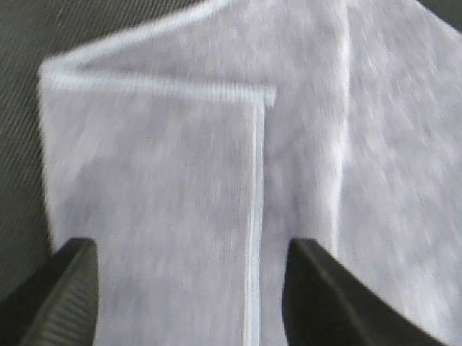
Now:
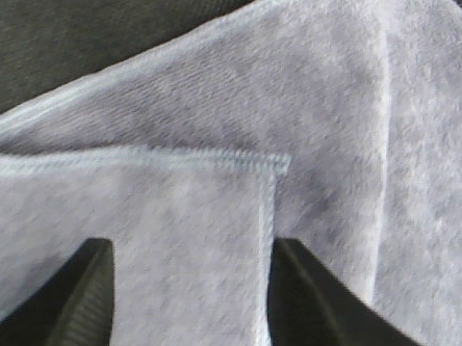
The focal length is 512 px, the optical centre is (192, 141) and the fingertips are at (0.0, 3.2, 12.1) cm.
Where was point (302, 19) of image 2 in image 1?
out of view
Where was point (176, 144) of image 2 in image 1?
[191, 81]
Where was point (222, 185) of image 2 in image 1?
[225, 111]
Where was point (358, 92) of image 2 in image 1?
[326, 45]
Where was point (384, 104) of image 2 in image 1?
[345, 53]
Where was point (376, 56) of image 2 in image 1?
[338, 17]
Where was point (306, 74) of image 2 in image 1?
[288, 32]
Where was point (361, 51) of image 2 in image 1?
[328, 14]
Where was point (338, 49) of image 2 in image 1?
[311, 12]
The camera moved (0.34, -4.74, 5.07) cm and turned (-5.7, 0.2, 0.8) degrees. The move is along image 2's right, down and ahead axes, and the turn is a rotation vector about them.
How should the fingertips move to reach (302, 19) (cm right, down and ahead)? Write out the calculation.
In image 1: out of view, so can't triangulate
Depth by eye ≈ 16.2 cm
Right of the camera = (x - centre x) * depth / focal length = (302 - 192) * 16.2 / 512 = 3.5 cm
Down from the camera = (y - centre y) * depth / focal length = (19 - 141) * 16.2 / 512 = -3.9 cm
Offset = (right, down, depth) - fingertips = (3.5, -3.9, 16.2) - (0.0, 3.2, 12.1) = (3.5, -7.1, 4.1) cm
If I closed now, would that point be between the fingertips? no
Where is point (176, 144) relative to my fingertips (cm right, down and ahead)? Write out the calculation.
In image 1: (191, 81)
Lens distortion: small
Corrected for the turn = (191, 81) rotated by (5.7, -0.2, -0.8) degrees = (188, 29)
Parallax in y = 29 - 144 = -115 px
Pixels from centre = 29 - 141 = -112 px
Depth = (focal length * move down - pixels from centre * move ahead) / parallax = (512 * (-4.74) - (-112) * 5.07) / (-115) = (-2426.88 - (-567.84)) / (-115) = -1859.04 / (-115) = 16.2 cm
Right of the camera = (x - centre x) * depth / focal length = (176 - 192) * 16.2 / 512 = -0.5 cm
Down from the camera = (y - centre y) * depth / focal length = (144 - 141) * 16.2 / 512 = 0.1 cm
Offset = (right, down, depth) - fingertips = (-0.5, 0.1, 16.2) - (0.0, 3.2, 12.1) = (-0.5, -3.1, 4.1) cm
If I closed now, would that point be between the fingertips? no
